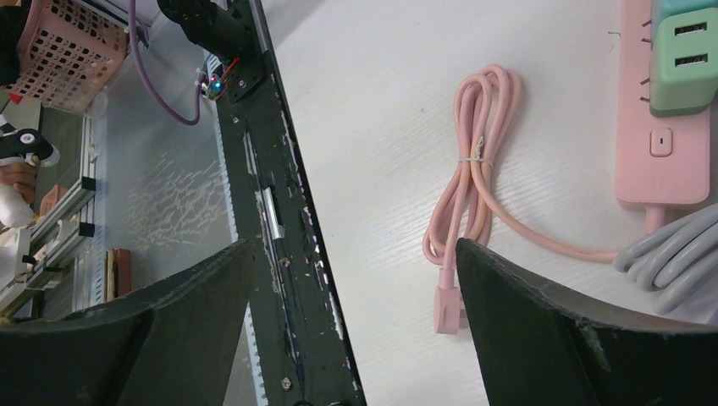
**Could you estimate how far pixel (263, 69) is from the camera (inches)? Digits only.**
19.9

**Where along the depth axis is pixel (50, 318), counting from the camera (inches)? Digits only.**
29.1

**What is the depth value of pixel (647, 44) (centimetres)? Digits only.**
23.7

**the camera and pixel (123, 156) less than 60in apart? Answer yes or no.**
yes

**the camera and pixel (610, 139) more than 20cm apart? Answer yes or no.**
yes

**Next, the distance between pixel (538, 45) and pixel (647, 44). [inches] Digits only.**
3.3

